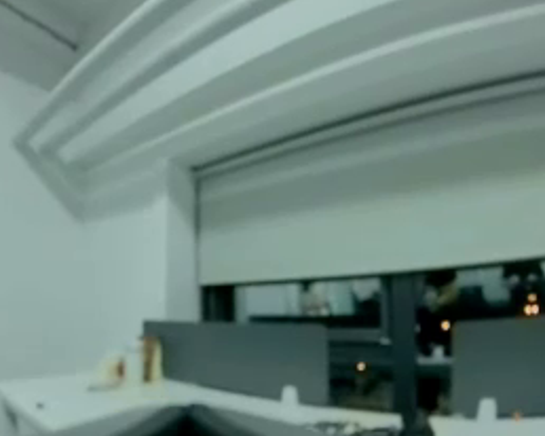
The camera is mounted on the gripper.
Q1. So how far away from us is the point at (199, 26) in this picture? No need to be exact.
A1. 1059 millimetres

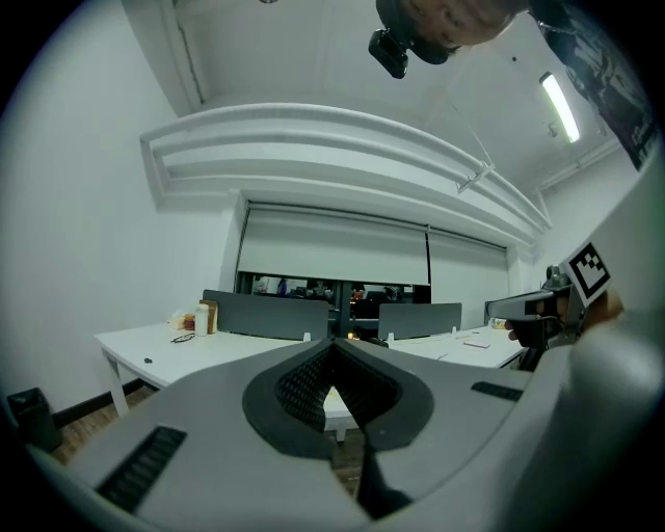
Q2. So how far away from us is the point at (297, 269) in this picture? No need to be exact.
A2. 1232 millimetres

